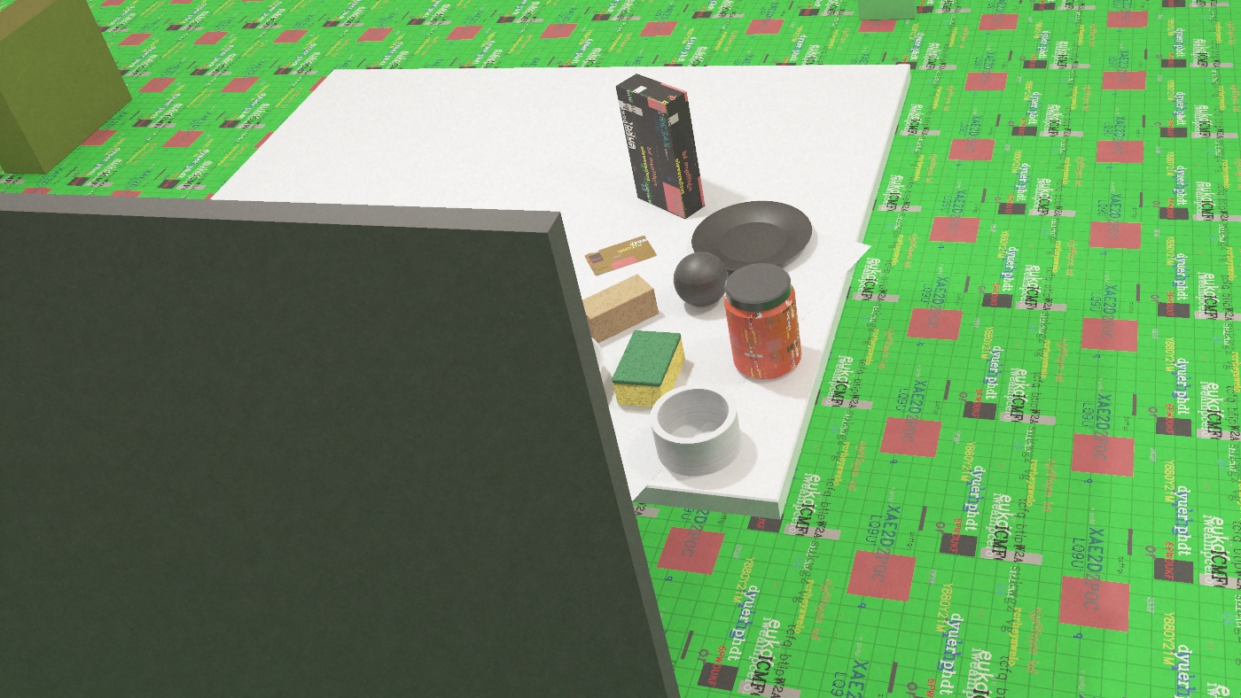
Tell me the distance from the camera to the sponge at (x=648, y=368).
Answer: The depth is 4.6 feet.
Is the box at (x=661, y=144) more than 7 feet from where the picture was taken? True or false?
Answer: false
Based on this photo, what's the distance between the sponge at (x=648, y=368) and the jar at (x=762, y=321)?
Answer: Around 0.5 feet.
